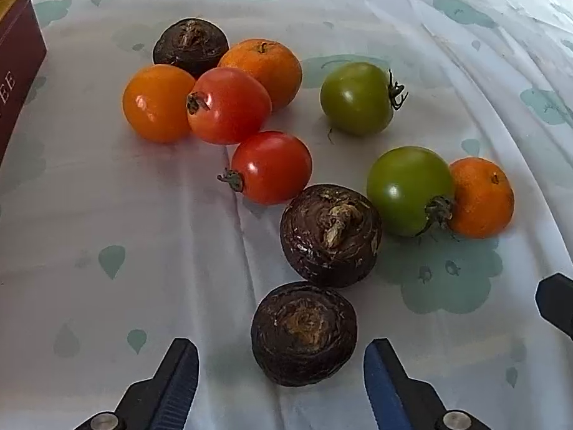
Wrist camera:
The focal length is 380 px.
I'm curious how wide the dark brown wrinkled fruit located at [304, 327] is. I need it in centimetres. approx. 3.4cm
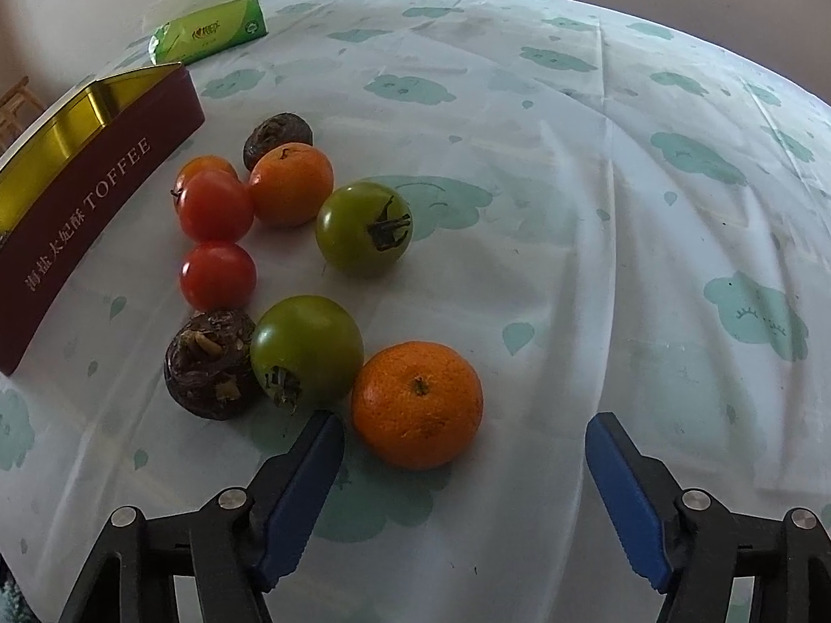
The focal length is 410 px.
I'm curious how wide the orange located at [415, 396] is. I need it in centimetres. approx. 3.7cm
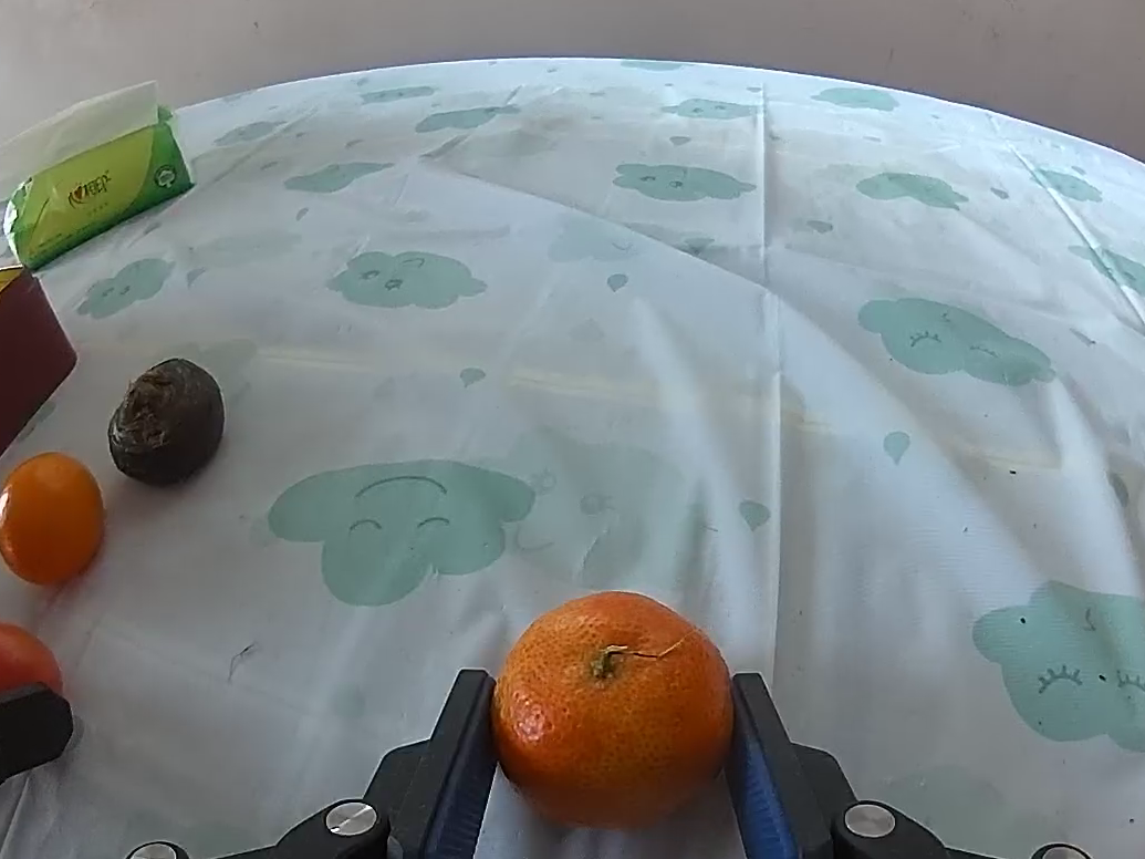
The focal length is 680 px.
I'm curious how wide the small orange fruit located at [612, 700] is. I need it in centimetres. approx. 3.8cm
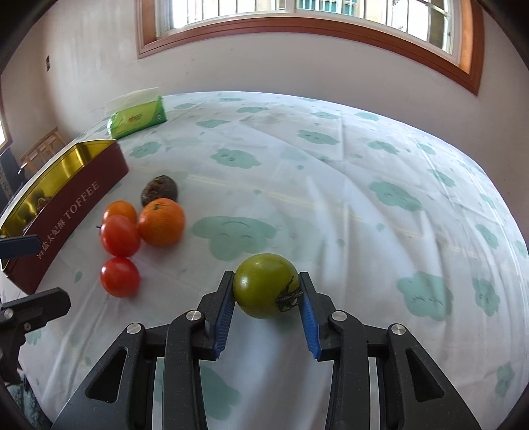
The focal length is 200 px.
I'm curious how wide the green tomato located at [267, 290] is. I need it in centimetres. approx. 3.5cm
